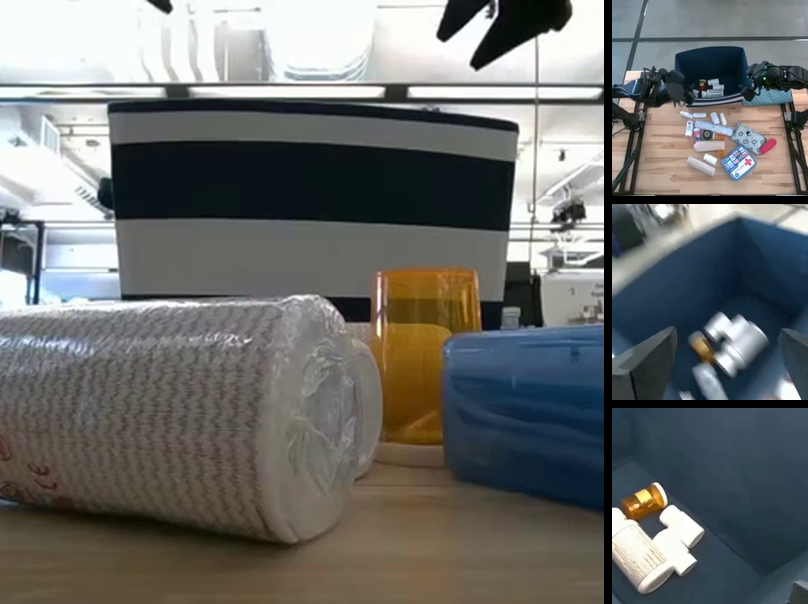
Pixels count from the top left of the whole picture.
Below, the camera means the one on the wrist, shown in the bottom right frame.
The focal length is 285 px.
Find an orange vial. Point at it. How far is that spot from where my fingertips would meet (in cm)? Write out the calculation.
Where the fingertips would meet: pixel (696, 596), depth ≈ 10.9 cm
Orange vial: pixel (644, 498), depth ≈ 46.8 cm
Ahead = object depth - fingertip depth = 46.8 - 10.9 = 35.9 cm
Right of the fingertips ≈ -5.1 cm
Down from the fingertips ≈ -10.0 cm
Total distance = √(ahead² + right² + down²) = √(35.9² + (-5.1)² + (-10.0)²) = 37.6 cm
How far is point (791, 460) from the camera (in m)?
0.33
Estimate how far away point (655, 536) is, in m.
0.45
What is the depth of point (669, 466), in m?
0.51
